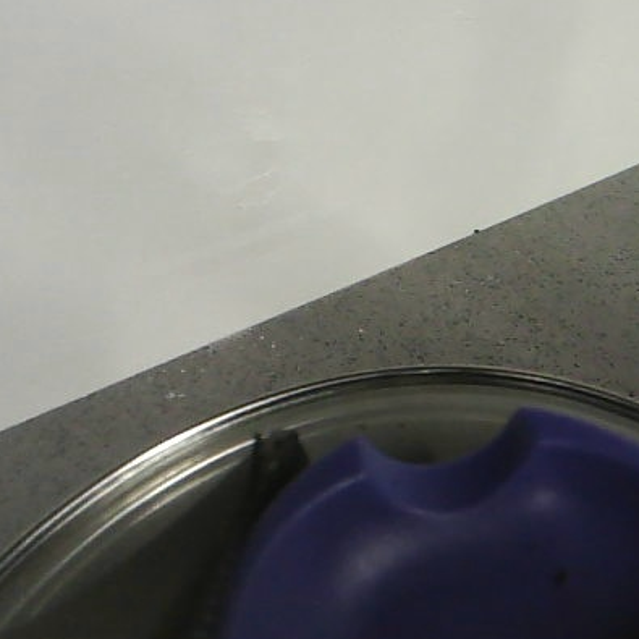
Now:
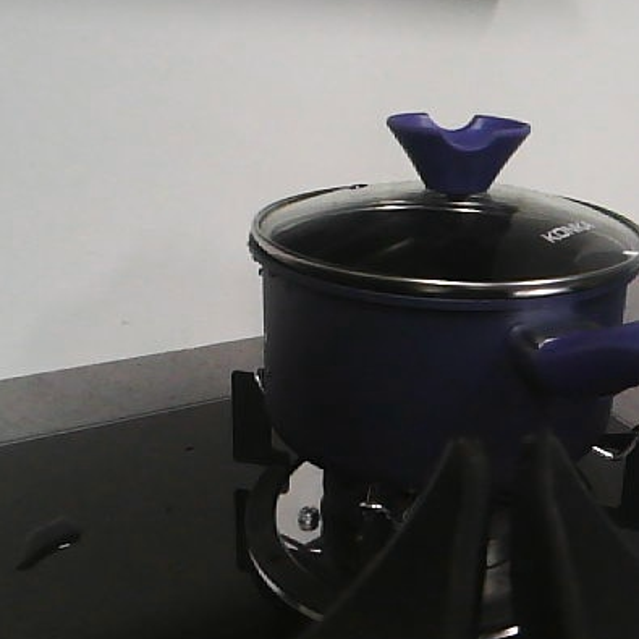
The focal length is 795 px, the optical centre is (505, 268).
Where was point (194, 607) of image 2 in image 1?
out of view
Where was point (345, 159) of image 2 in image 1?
[157, 93]
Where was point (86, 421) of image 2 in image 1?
out of view
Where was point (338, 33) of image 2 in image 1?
out of view
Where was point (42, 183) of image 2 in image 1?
out of view
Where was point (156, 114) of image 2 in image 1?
out of view
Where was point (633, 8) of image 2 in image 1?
out of view
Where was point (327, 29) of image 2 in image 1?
out of view
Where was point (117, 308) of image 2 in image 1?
out of view
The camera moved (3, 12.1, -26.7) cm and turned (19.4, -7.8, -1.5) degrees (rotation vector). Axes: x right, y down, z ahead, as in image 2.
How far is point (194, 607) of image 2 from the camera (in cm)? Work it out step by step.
Same point in image 1: out of view, so can't triangulate
Estimated depth ≈ 33.6 cm
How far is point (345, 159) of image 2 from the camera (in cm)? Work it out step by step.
Same point in image 1: (157, 93)
Lens distortion: small
With the camera's turn undone = (157, 93) rotated by (-19.4, 7.8, 1.5) degrees = (286, 360)
Shift in y = 360 - 159 = 201 px
Pixels from centre = 360 - 268 = 92 px
Depth = (focal length * move down - pixels from centre * move ahead) / shift = (795 * 12.1 - 92 * (-26.7)) / 201 = (9619.5 - (-2456.4)) / 201 = 12075.9 / 201 = 60.1 cm
